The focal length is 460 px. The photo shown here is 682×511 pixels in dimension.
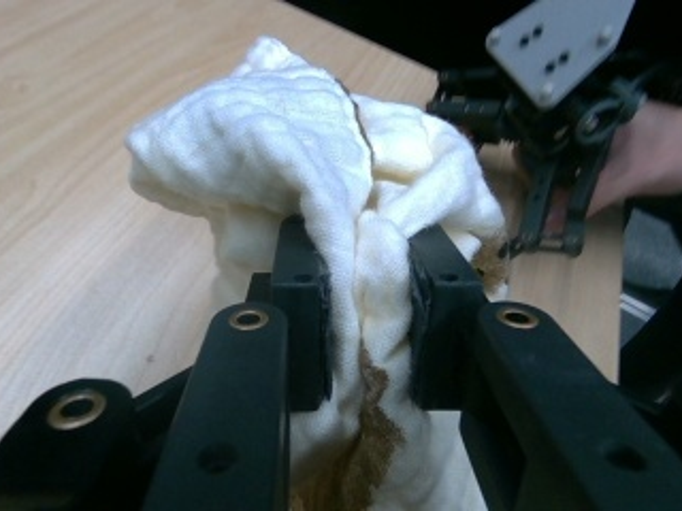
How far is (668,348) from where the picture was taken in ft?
1.43

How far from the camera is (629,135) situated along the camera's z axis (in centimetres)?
28.2

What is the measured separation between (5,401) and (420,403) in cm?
19.5

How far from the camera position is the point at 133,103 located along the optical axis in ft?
1.03

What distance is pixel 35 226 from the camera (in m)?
0.24

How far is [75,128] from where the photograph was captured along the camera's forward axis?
28.7cm

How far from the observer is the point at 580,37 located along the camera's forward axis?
0.23 meters

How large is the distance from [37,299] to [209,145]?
177mm

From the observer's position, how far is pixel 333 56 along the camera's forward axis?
1.331ft

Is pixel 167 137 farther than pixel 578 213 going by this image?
No

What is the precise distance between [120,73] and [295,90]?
0.28 meters

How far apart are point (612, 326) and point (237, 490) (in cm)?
31.8

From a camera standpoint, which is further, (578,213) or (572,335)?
(572,335)

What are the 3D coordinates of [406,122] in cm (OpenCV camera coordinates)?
(1.7, -3.4, 12.0)

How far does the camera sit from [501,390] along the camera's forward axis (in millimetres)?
66

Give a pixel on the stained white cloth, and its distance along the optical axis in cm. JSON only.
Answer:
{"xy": [297, 160], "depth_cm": 9.3}

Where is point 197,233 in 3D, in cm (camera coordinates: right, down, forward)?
(-8.4, -1.3, 26.5)
